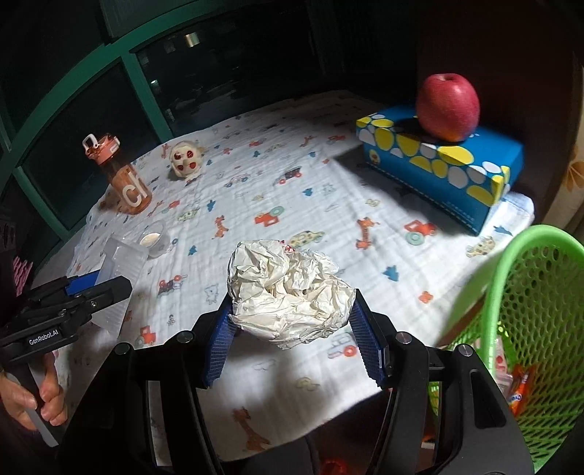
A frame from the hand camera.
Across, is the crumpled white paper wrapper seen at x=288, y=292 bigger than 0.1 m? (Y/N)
N
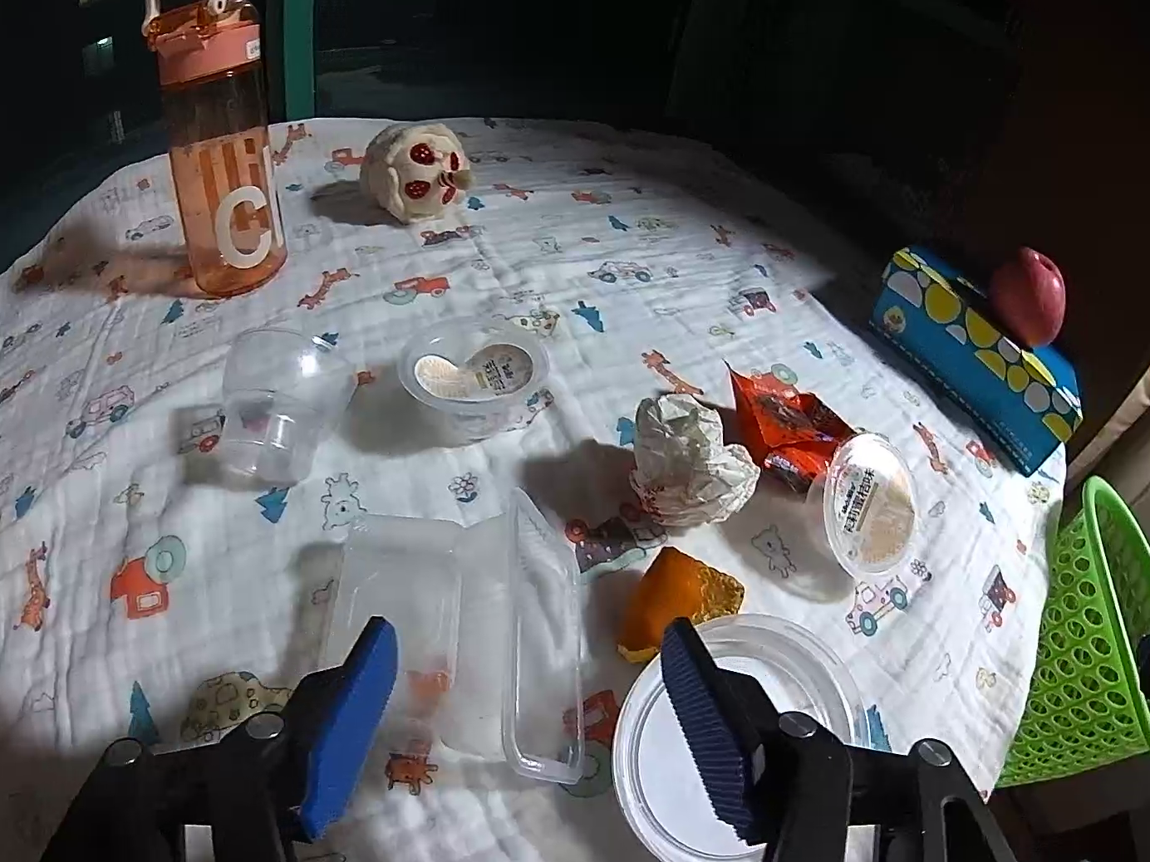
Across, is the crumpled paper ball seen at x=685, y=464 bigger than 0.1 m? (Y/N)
N
